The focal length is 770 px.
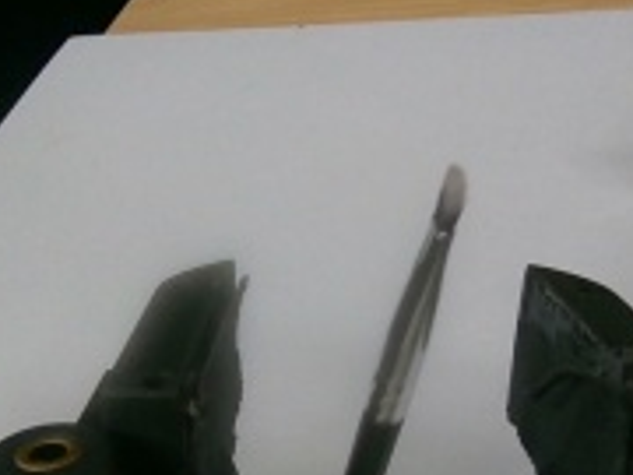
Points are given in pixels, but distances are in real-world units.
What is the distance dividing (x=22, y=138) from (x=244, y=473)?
1.019 ft

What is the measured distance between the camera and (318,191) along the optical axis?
382mm

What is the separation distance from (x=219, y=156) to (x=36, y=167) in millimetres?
132

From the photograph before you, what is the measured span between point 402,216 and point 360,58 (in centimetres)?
12.8

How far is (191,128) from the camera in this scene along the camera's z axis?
17.71 inches

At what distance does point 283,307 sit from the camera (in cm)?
34.0

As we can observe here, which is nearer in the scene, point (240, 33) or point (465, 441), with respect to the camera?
point (465, 441)

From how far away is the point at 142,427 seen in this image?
71 millimetres

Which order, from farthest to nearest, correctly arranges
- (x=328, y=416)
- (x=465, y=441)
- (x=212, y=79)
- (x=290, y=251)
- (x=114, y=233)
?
(x=212, y=79)
(x=114, y=233)
(x=290, y=251)
(x=328, y=416)
(x=465, y=441)

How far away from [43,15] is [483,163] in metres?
1.175

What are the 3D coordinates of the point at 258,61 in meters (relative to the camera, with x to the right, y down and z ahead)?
(-0.035, -0.106, 0.472)

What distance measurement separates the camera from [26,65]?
4.268 feet

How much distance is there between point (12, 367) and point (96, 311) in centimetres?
5.0

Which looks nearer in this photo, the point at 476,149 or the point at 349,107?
the point at 476,149

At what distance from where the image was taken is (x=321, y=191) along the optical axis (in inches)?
15.02

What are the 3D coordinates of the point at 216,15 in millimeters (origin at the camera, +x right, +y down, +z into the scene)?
(-73, -160, 566)

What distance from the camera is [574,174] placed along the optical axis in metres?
0.336

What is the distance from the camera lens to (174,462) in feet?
0.232

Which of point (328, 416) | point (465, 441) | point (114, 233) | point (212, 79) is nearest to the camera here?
point (465, 441)

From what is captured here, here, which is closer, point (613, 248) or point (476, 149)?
point (613, 248)

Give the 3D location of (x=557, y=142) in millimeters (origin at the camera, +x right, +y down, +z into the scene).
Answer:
(109, -42, 352)

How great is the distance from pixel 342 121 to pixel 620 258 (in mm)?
167

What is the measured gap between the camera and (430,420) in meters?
0.282
